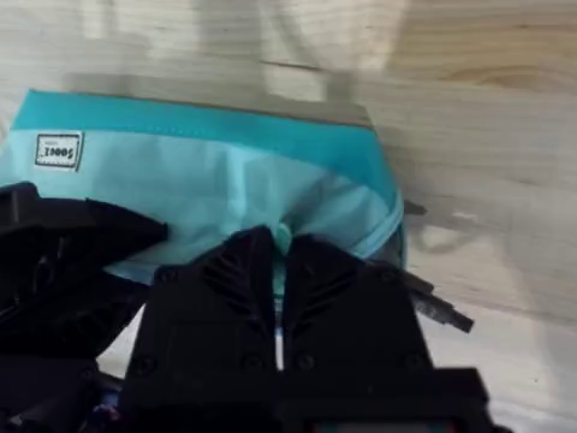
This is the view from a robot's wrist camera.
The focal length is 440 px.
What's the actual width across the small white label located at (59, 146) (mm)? 16 mm
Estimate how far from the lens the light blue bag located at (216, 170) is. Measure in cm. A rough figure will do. 21 cm
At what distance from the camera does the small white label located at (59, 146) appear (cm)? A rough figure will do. 21 cm
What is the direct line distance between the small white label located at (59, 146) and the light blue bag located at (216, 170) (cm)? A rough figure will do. 8 cm
